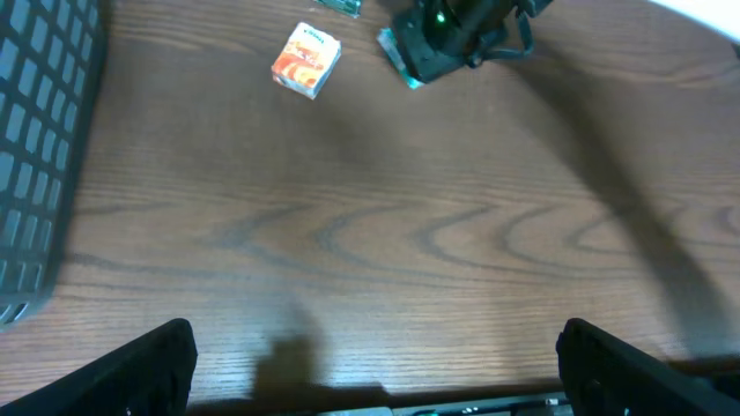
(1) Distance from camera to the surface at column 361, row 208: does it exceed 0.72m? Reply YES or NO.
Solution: NO
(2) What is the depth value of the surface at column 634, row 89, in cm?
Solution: 53.1cm
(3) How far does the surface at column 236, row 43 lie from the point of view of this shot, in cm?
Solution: 43.4cm
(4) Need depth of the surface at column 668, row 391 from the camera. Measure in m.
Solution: 0.061m
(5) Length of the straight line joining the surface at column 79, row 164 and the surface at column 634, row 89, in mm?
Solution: 699mm
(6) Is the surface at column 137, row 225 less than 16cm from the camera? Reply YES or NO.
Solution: NO
